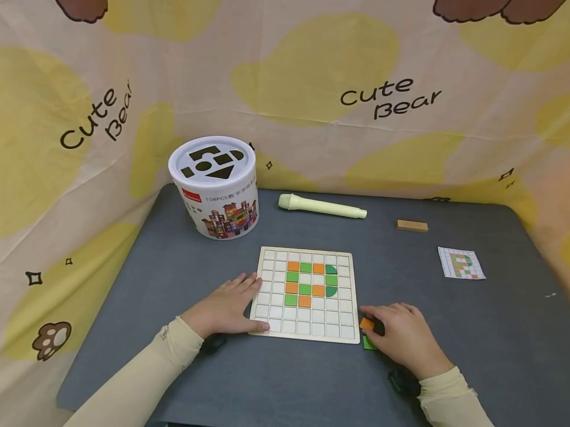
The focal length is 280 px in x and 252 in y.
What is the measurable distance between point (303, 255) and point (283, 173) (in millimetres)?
242

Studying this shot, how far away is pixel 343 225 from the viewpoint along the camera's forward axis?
2.475 ft

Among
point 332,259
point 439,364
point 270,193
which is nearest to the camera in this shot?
point 439,364

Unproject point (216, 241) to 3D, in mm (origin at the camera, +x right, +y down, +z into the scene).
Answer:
(-174, 77, 701)

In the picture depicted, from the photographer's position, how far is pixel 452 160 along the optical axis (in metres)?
0.663

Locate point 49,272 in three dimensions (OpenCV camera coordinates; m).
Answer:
(-0.408, 0.114, 0.469)

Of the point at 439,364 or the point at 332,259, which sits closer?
the point at 439,364

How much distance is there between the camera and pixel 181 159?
59.0 cm

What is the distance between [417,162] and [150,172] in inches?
25.88

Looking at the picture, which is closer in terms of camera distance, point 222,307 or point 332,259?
point 222,307

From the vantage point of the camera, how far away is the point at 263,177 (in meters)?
0.751

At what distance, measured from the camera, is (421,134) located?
61.3 centimetres

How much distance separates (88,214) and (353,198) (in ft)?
2.068

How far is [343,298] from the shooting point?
0.618 meters

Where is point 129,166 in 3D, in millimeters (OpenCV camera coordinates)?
(-331, -112, 583)

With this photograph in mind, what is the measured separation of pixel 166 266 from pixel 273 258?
9.96 inches

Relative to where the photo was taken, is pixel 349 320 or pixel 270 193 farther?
pixel 270 193

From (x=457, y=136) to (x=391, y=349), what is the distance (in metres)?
0.494

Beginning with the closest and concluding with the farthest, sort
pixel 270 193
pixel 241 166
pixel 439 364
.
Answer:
pixel 439 364 < pixel 241 166 < pixel 270 193

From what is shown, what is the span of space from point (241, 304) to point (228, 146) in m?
0.380

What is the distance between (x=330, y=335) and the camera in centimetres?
57.0

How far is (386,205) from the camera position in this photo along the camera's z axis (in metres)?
0.803

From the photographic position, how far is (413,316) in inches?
20.83
